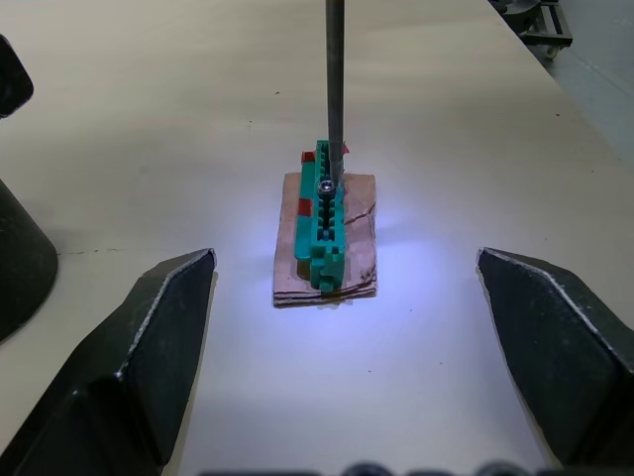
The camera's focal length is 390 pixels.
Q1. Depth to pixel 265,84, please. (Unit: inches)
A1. About 7.1 inches.

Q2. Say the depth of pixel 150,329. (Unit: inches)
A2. About 2.5 inches.

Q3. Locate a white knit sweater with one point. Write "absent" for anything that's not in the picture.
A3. absent

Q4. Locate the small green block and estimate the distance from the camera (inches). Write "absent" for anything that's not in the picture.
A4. 327,228, 3.9 inches

